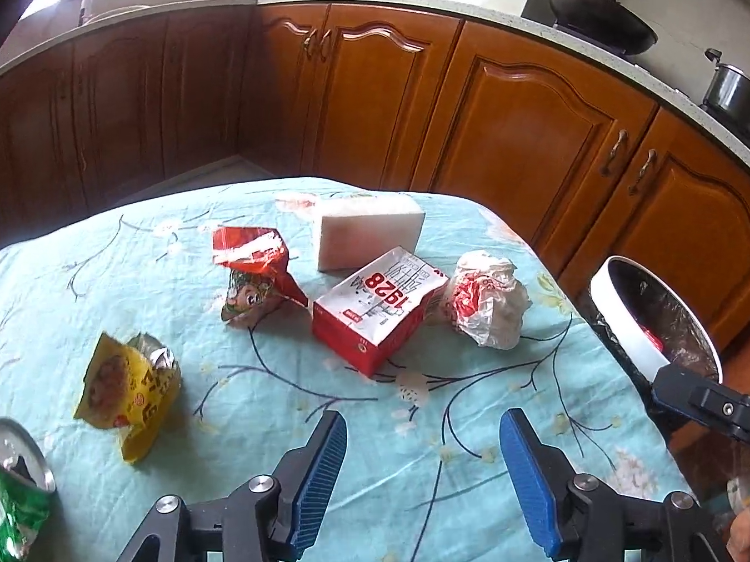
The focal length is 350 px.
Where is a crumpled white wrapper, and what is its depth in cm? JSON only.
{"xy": [486, 299], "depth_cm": 21.2}
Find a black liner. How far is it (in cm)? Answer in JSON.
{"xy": [648, 321], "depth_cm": 36.3}
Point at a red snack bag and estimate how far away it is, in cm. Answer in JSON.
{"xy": [255, 267], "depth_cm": 18.4}
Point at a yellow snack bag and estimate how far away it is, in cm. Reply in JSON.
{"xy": [129, 387], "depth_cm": 12.5}
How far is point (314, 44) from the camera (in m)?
0.697
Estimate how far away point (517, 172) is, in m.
0.654
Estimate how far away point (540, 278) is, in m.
0.318
